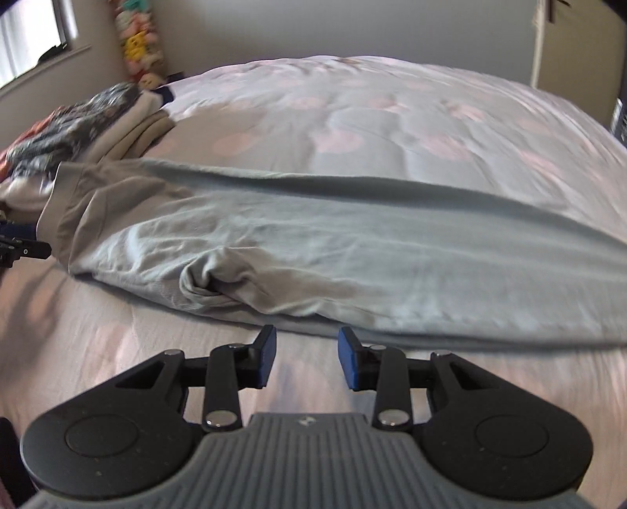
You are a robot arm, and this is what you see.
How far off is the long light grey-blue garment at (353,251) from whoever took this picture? Looks like 24.6 centimeters.
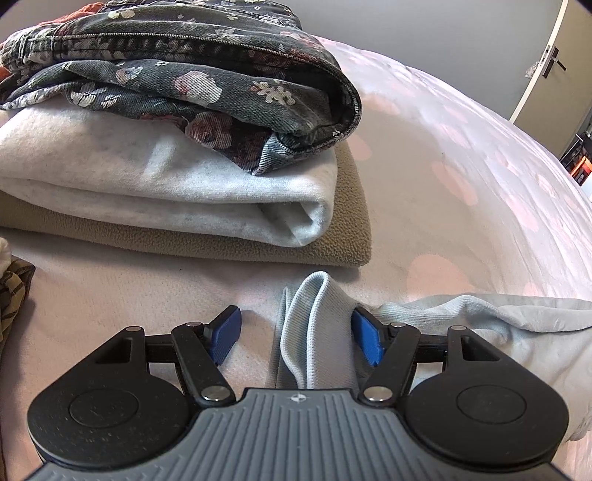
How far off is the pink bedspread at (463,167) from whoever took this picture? Looks like 33.4 centimeters.
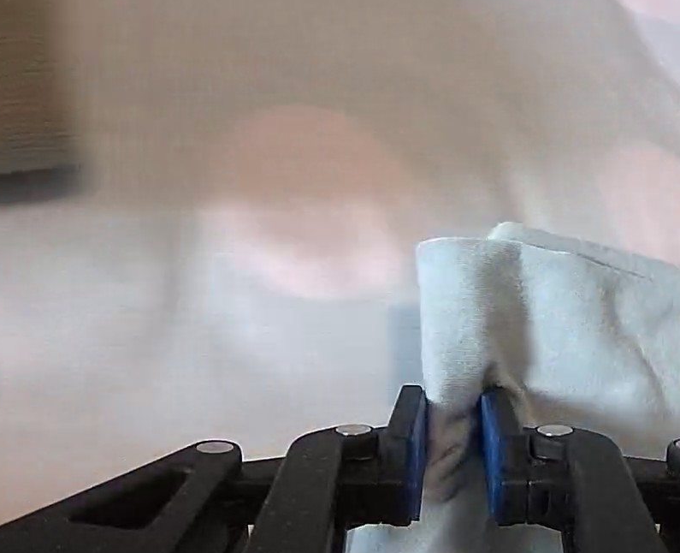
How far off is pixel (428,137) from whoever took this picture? Looks like 22.4 centimeters.
